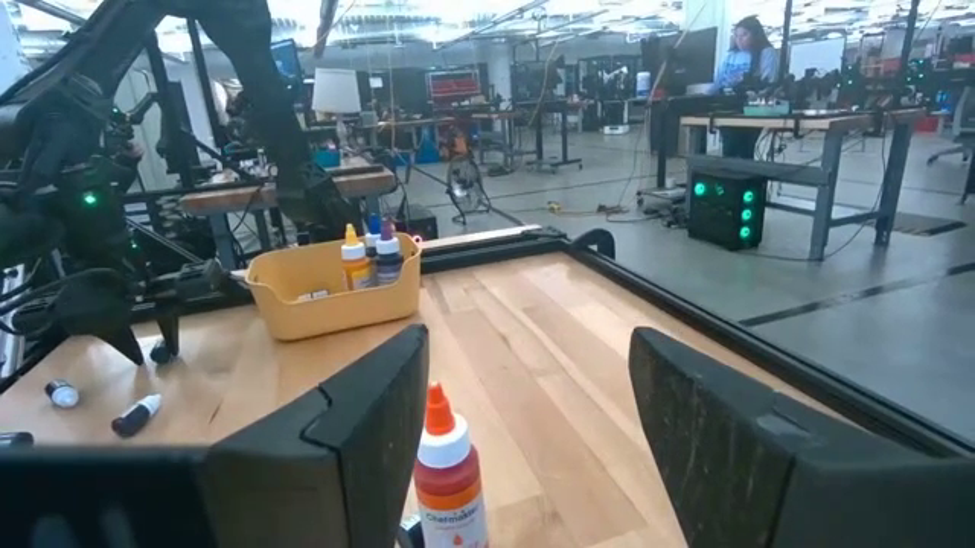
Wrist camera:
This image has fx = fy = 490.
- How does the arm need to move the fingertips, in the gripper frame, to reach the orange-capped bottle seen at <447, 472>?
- Left by 3.0 cm; down by 12.1 cm; forward by 9.4 cm.
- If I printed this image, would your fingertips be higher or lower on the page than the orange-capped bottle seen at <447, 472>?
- Higher.
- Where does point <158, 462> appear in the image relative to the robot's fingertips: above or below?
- Below.
